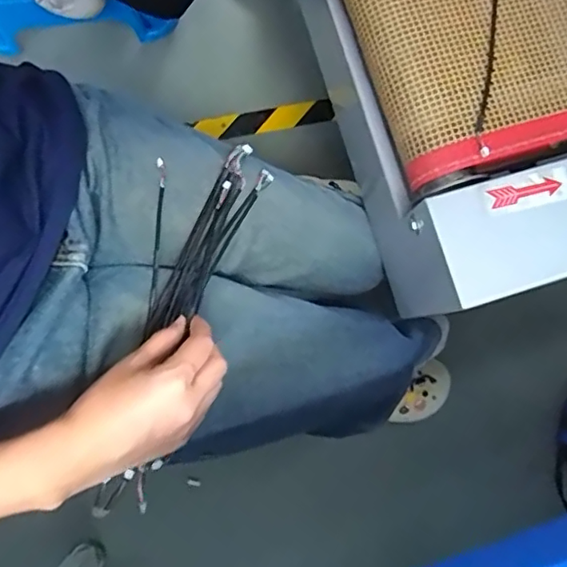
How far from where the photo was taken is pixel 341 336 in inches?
20.80

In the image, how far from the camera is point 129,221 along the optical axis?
0.489m

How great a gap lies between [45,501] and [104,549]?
65.5cm

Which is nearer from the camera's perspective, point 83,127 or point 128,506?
point 83,127

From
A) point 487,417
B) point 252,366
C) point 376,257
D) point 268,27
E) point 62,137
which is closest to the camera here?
point 62,137

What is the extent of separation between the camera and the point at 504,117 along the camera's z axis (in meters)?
0.425

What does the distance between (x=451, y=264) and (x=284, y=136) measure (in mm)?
666

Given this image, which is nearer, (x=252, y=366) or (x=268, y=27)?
(x=252, y=366)

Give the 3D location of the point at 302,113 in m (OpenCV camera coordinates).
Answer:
(0.036, -0.317, 1.013)

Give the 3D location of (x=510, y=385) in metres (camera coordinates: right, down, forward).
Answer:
(0.368, 0.163, 0.904)

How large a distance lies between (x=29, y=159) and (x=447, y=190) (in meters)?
0.314

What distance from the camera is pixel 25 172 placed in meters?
0.424

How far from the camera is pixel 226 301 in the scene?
0.515 m

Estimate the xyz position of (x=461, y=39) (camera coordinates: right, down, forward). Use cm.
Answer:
(14.6, -20.0, 43.2)

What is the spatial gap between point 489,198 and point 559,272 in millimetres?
74

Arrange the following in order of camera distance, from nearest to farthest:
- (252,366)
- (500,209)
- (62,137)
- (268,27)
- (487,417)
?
(500,209) → (62,137) → (252,366) → (487,417) → (268,27)

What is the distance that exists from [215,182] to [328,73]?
0.591 feet

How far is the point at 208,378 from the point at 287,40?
797 millimetres

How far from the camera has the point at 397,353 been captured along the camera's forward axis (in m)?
0.554

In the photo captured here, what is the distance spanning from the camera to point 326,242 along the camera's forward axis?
1.811 ft

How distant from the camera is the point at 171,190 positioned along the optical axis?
497 mm

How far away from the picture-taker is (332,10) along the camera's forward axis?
0.504 meters

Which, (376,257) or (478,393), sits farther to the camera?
(478,393)
